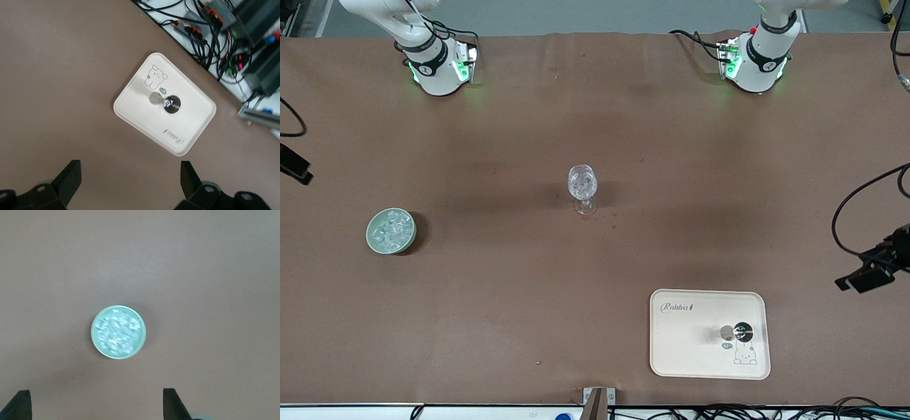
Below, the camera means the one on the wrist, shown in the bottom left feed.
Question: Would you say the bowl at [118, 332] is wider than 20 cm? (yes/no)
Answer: no

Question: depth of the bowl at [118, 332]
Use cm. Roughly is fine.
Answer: 58 cm

